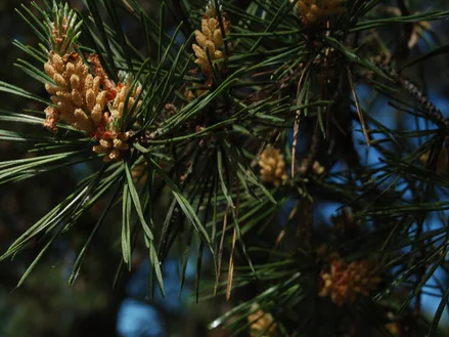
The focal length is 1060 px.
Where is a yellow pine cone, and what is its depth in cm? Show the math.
Position in the image: (115, 122)
Edges: (105, 161), (130, 82)
Size in the image = √((130 - 105)² + (161 - 82)²) = 83 px
Real size ≈ 2.8 cm
Distance = focal length × real size / size in the image = 1060 × 2.8 / 83 = 35.8 cm
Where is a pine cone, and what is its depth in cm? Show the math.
Position in the image: (75, 93)
Edges: (53, 51), (90, 135)
Size in the image = √((90 - 53)² + (135 - 51)²) = 92 px
Real size ≈ 3.1 cm
Distance = focal length × real size / size in the image = 1060 × 3.1 / 92 = 35.7 cm
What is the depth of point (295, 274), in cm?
44.5
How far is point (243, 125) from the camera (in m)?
0.389
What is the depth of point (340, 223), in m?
0.458
